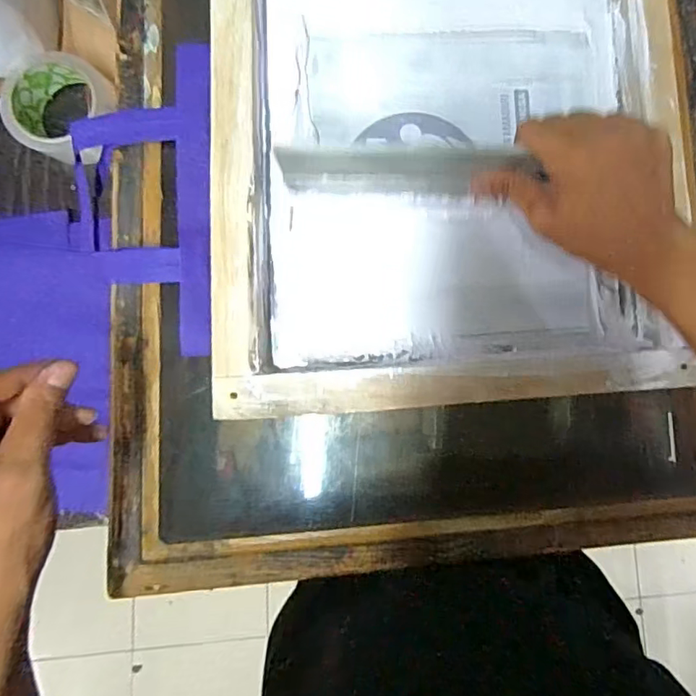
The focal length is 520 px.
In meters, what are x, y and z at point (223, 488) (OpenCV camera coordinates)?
(-0.115, 0.131, 0.560)

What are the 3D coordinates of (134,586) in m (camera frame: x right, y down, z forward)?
(-0.147, 0.165, 0.433)

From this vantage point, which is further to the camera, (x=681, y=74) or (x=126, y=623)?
(x=126, y=623)

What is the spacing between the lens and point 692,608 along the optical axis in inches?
50.52

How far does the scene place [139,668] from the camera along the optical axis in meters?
1.399

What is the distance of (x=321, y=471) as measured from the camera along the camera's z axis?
0.544 m

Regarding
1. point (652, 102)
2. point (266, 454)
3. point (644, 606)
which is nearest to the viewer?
point (652, 102)

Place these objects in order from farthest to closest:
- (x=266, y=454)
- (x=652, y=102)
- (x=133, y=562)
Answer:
(x=266, y=454), (x=133, y=562), (x=652, y=102)

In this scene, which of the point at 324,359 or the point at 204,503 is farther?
the point at 204,503

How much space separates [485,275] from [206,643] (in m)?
1.363

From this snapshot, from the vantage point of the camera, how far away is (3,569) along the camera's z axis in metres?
0.306

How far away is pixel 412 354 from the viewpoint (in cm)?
41.2

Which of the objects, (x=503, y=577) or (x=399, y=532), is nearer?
(x=399, y=532)

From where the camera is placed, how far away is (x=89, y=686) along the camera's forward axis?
136.8cm

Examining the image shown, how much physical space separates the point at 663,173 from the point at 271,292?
28.8 cm

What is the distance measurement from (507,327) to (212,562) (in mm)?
283

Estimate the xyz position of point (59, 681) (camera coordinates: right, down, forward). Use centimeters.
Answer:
(-59.0, 68.5, 133.2)

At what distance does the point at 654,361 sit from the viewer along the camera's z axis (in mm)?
369

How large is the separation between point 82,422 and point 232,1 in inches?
12.05

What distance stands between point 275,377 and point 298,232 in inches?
4.63

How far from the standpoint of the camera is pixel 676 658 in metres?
1.282

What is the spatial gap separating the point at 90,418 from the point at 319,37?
323 mm

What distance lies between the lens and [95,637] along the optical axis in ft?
4.513
